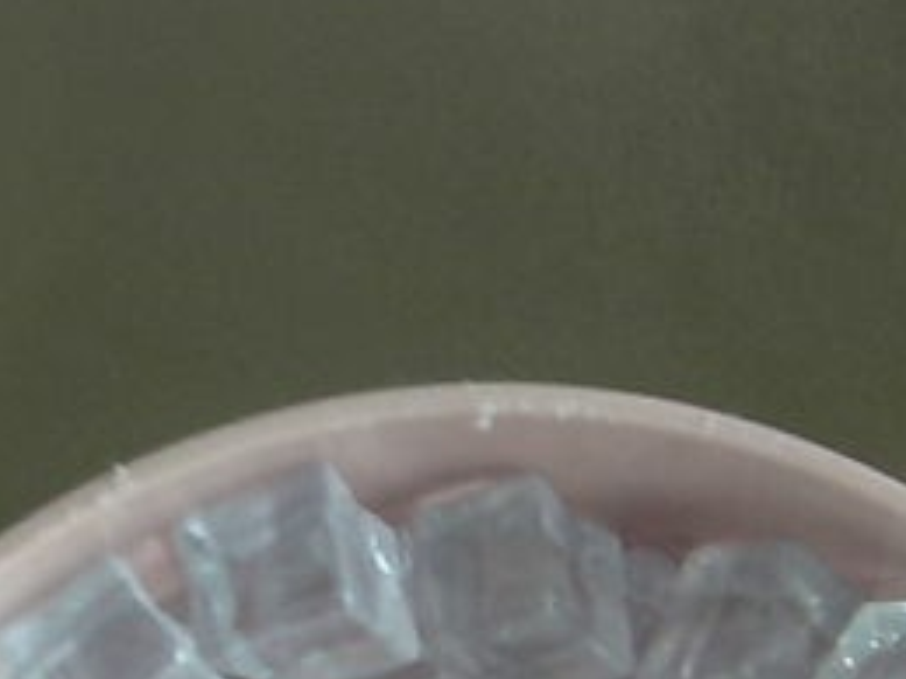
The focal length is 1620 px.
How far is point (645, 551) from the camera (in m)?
0.212
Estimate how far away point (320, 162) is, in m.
0.295
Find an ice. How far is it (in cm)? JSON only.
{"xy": [295, 568], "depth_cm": 20.2}
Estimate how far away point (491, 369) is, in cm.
29.0
